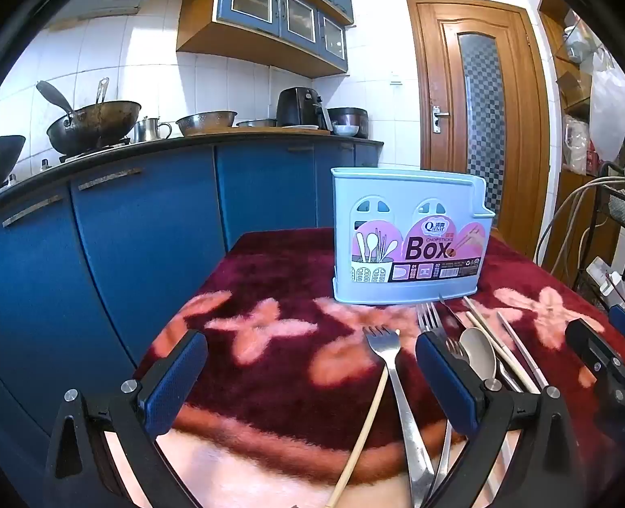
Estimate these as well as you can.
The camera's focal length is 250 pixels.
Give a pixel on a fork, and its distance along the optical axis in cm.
(389, 355), 17 centimeters

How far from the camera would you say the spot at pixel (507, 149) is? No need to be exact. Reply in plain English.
About 105 centimeters.

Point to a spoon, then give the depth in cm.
(478, 354), 16 centimeters

